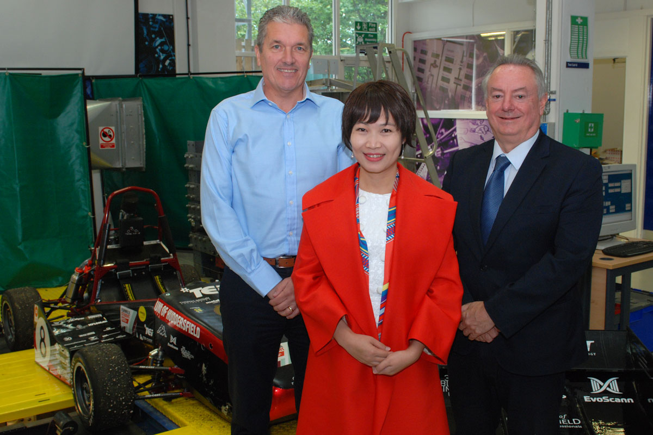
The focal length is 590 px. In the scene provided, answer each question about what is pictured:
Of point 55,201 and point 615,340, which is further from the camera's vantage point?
point 55,201

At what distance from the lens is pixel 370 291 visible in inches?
67.9

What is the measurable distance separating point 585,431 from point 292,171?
1.79m

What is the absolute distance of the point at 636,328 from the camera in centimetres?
408

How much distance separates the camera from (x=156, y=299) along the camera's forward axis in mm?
3822

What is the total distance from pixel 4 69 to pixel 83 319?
4355 millimetres

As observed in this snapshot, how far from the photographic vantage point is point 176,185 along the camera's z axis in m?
7.60

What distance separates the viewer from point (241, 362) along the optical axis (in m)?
2.01

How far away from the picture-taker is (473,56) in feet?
32.0

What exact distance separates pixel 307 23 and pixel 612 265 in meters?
2.60

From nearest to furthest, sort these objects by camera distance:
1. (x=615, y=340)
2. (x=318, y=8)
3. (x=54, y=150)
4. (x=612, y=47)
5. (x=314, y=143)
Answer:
1. (x=314, y=143)
2. (x=615, y=340)
3. (x=54, y=150)
4. (x=612, y=47)
5. (x=318, y=8)

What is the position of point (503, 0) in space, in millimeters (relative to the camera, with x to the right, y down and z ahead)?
(2707, -3322, 9000)

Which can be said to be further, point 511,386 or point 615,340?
point 615,340

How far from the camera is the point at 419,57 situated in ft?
35.1

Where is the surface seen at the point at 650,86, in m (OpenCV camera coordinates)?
(3.75, -1.52, 6.82)

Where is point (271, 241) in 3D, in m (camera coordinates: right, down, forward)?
(-0.19, 0.08, 2.03)

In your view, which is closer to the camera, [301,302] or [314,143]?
[301,302]

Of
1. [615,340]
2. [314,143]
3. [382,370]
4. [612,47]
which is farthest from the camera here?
[612,47]

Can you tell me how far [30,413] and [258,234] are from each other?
2.00m

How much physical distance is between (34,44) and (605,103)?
744 centimetres

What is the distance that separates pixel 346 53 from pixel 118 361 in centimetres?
832

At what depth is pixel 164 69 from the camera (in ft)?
26.4

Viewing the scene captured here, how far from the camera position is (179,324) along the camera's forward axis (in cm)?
328
